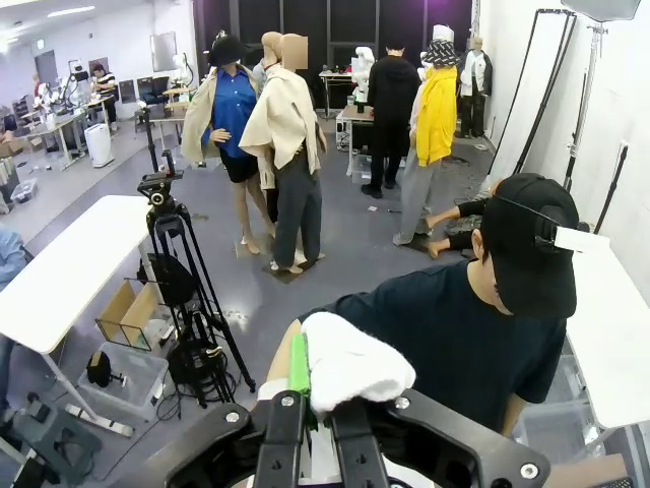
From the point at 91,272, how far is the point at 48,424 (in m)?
0.804

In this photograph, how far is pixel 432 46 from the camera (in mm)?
2260

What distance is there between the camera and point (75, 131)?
5.262 m

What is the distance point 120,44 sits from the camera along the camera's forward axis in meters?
5.865

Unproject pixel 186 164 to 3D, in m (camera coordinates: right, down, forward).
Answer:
(-1.816, -1.097, 4.510)

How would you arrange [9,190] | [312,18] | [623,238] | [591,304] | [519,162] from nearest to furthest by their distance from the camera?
1. [591,304]
2. [623,238]
3. [519,162]
4. [9,190]
5. [312,18]

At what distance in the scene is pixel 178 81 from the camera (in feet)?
14.801

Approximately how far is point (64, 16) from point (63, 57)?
901 mm

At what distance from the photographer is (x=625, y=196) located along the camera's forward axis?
2.007 meters

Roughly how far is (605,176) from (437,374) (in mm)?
2602

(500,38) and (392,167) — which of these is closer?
(392,167)

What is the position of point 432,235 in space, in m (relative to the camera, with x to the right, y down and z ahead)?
(0.994, -0.116, 3.304)

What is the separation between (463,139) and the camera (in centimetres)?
559.8

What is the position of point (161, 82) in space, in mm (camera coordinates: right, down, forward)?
(-3323, -3367, 6476)

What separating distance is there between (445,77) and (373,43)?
14.967 feet

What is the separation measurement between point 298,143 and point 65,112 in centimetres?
583.2

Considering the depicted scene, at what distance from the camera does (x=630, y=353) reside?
1049 millimetres

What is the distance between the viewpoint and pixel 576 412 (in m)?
1.698

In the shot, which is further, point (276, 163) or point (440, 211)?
point (440, 211)

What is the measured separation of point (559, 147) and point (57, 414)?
436.0cm

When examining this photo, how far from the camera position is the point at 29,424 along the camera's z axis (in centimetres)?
122.2

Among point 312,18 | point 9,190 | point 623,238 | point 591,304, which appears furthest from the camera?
point 312,18

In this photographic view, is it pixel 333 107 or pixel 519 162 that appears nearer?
pixel 519 162
